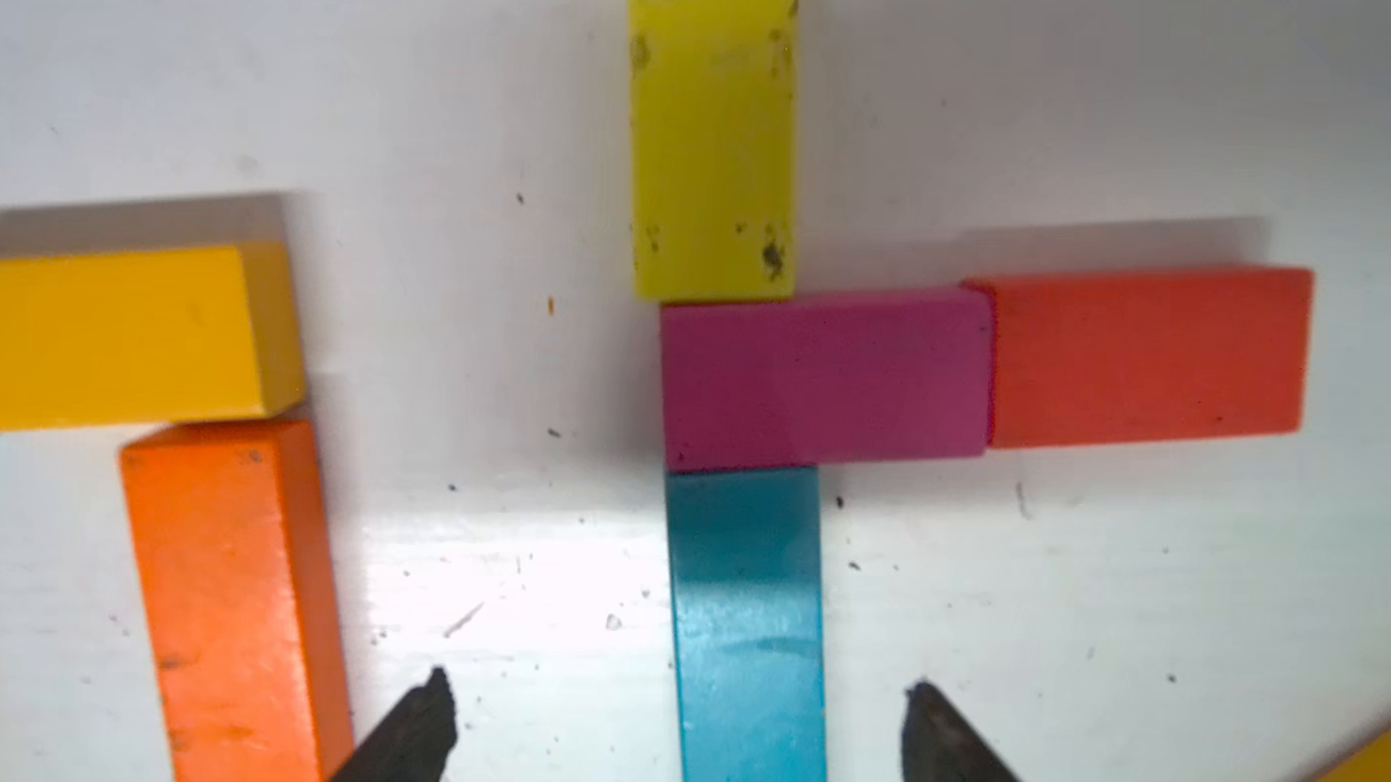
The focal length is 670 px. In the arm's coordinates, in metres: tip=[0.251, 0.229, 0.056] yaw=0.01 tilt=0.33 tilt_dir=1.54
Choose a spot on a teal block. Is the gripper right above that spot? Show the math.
Teal block: at (749, 678)
Spot straight below the gripper: (659, 565)
Error right in the picture ≈ 0.018 m
Error up in the picture ≈ -0.015 m
Picture right, in the arm's axes = (cos(yaw), sin(yaw)) = (cos(0.01), sin(0.01)) = (1.000, 0.010)
Picture up, in the arm's axes = (-sin(yaw), cos(yaw)) = (-0.010, 1.000)
Move = error right × picture right + error up × picture up = 0.018 × (1.000, 0.010) + (-0.015) × (-0.010, 1.000) = (0.018, -0.015) m
Target = tip + move = (0.251, 0.229) + (0.018, -0.015) = (0.269, 0.214) m
Distance to move = √(0.018² + (-0.015)²) = 0.023 m
Lined up (within 0.02 m)? 0.023 ≥ 0.02, so no
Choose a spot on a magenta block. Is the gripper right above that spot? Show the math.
Magenta block: at (824, 380)
Spot straight below the gripper: (659, 565)
Error right in the picture ≈ 0.030 m
Error up in the picture ≈ 0.040 m
Picture right, in the arm's axes = (cos(yaw), sin(yaw)) = (cos(0.01), sin(0.01)) = (1.000, 0.010)
Picture up, in the arm's axes = (-sin(yaw), cos(yaw)) = (-0.010, 1.000)
Move = error right × picture right + error up × picture up = 0.030 × (1.000, 0.010) + 0.040 × (-0.010, 1.000) = (0.030, 0.040) m
Target = tip + move = (0.251, 0.229) + (0.030, 0.040) = (0.281, 0.269) m
Distance to move = √(0.030² + 0.040²) = 0.050 m
Lined up (within 0.02 m)? 0.050 ≥ 0.02, so no
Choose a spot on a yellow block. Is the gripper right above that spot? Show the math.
Yellow block: at (715, 17)
Spot straight below the gripper: (659, 565)
Error right in the picture ≈ 0.009 m
Error up in the picture ≈ 0.098 m
Picture right, in the arm's axes = (cos(yaw), sin(yaw)) = (cos(0.01), sin(0.01)) = (1.000, 0.010)
Picture up, in the arm's axes = (-sin(yaw), cos(yaw)) = (-0.010, 1.000)
Move = error right × picture right + error up × picture up = 0.009 × (1.000, 0.010) + 0.098 × (-0.010, 1.000) = (0.008, 0.098) m
Target = tip + move = (0.251, 0.229) + (0.008, 0.098) = (0.259, 0.327) m
Distance to move = √(0.008² + 0.098²) = 0.098 m
Lined up (within 0.02 m)? 0.098 ≥ 0.02, so no
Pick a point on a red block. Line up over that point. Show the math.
Red block: at (1146, 356)
Spot straight below the gripper: (659, 565)
Error right in the picture ≈ 0.088 m
Error up in the picture ≈ 0.044 m
Picture right, in the arm's axes = (cos(yaw), sin(yaw)) = (cos(0.01), sin(0.01)) = (1.000, 0.010)
Picture up, in the arm's axes = (-sin(yaw), cos(yaw)) = (-0.010, 1.000)
Move = error right × picture right + error up × picture up = 0.088 × (1.000, 0.010) + 0.044 × (-0.010, 1.000) = (0.088, 0.045) m
Target = tip + move = (0.251, 0.229) + (0.088, 0.045) = (0.339, 0.274) m
Distance to move = √(0.088² + 0.045²) = 0.099 m
Already lined up (within 0.02 m)? 0.099 ≥ 0.02, so no
